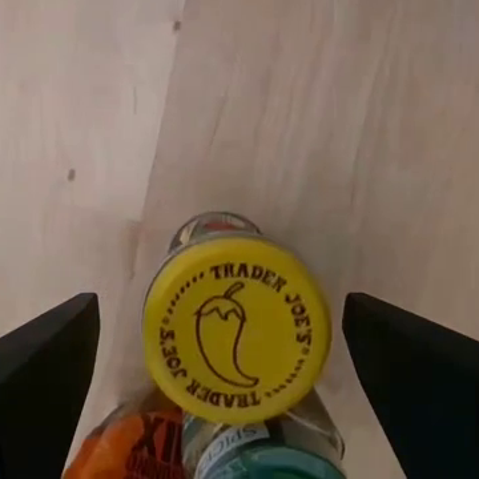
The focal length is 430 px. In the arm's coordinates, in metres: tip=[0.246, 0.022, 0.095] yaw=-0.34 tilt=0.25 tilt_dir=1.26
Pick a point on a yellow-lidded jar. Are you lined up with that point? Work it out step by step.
Yellow-lidded jar: at (237, 327)
Where the gripper would land: (220, 319)
Offset right in the picture ≈ 0.004 m
Offset up in the picture ≈ -0.002 m
Picture right, in the arm's axes = (cos(yaw), sin(yaw)) = (cos(-0.34), sin(-0.34)) = (0.943, -0.333)
Picture up, in the arm's axes = (-sin(yaw), cos(yaw)) = (0.333, 0.943)
Move = offset right · picture right + offset up · picture up = 0.004 · (0.943, -0.333) + (-0.002) · (0.333, 0.943) = (0.003, -0.003) m
New position = tip + move = (0.246, 0.022) + (0.003, -0.003) = (0.249, 0.019) m
Length of the move = √(0.003² + (-0.003)²) = 0.004 m
Lined up (within 0.02 m)? 0.004 < 0.02, so yes
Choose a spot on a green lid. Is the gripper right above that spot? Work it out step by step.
Green lid: at (270, 461)
Where the gripper would land: (220, 319)
Offset right in the picture ≈ 0.013 m
Offset up in the picture ≈ -0.037 m
Picture right, in the arm's axes = (cos(yaw), sin(yaw)) = (cos(-0.34), sin(-0.34)) = (0.943, -0.333)
Picture up, in the arm's axes = (-sin(yaw), cos(yaw)) = (0.333, 0.943)
Move = offset right · picture right + offset up · picture up = 0.013 · (0.943, -0.333) + (-0.037) · (0.333, 0.943) = (0.000, -0.039) m
New position = tip + move = (0.246, 0.022) + (0.000, -0.039) = (0.246, -0.017) m
Length of the move = √(0.000² + (-0.039)²) = 0.039 m
Lined up (within 0.02 m)? 0.039 ≥ 0.02, so no
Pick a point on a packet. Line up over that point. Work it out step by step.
Packet: at (131, 454)
Where the gripper would land: (220, 319)
Offset right in the picture ≈ -0.030 m
Offset up in the picture ≈ -0.066 m
Picture right, in the arm's axes = (cos(yaw), sin(yaw)) = (cos(-0.34), sin(-0.34)) = (0.943, -0.333)
Picture up, in the arm's axes = (-sin(yaw), cos(yaw)) = (0.333, 0.943)
Move = offset right · picture right + offset up · picture up = -0.030 · (0.943, -0.333) + (-0.066) · (0.333, 0.943) = (-0.050, -0.052) m
New position = tip + move = (0.246, 0.022) + (-0.050, -0.052) = (0.196, -0.030) m
Length of the move = √((-0.050)² + (-0.052)²) = 0.072 m
Lined up to begin with (within 0.02 m)? 0.072 ≥ 0.02, so no
